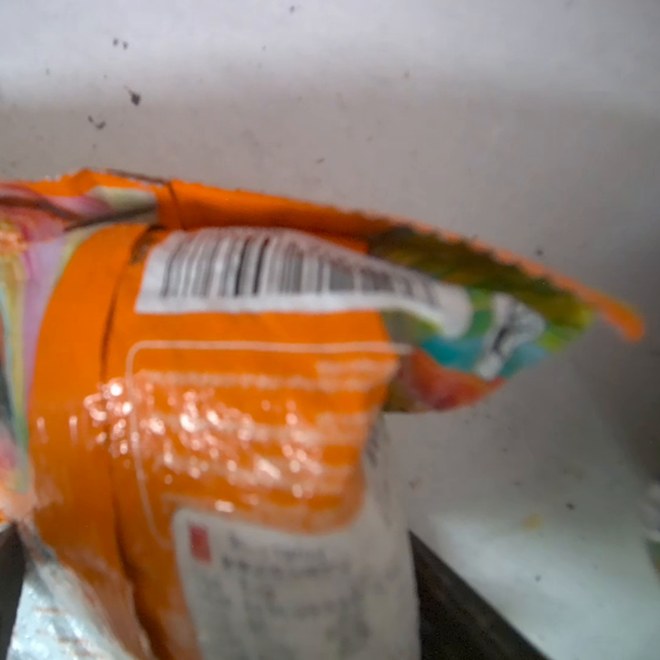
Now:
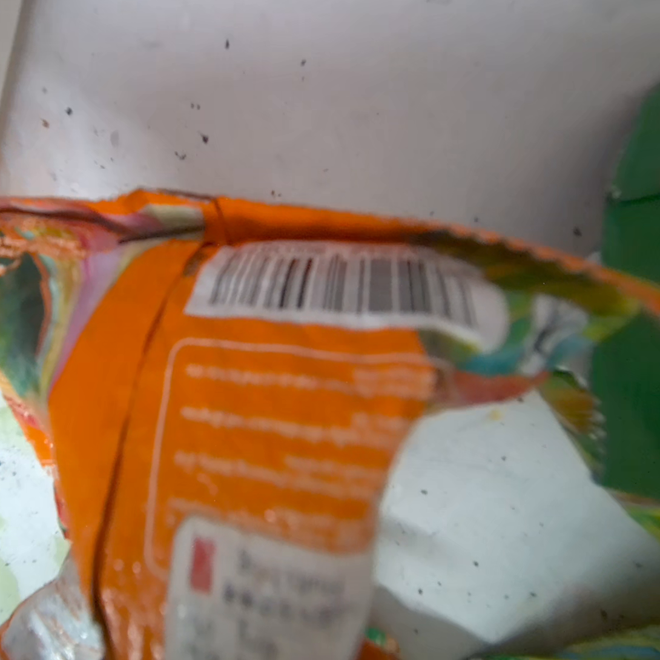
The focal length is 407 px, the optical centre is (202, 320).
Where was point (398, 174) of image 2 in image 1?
[428, 174]
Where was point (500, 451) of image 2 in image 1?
[533, 569]
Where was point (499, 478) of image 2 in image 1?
[527, 603]
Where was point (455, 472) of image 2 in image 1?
hidden
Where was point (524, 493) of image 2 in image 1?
[558, 622]
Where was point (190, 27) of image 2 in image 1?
out of view
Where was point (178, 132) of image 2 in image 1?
[93, 85]
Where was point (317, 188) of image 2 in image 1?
[304, 188]
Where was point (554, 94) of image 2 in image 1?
out of view
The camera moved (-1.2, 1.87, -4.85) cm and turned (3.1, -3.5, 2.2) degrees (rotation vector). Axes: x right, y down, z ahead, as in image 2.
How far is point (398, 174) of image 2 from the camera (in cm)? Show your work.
In image 1: (428, 174)
Lens distortion: small, but non-square pixels can throw off triangulation
Depth by eye ≈ 13.4 cm
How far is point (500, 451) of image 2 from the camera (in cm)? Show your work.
In image 1: (533, 569)
Lens distortion: small, but non-square pixels can throw off triangulation
Depth by eye ≈ 14.5 cm
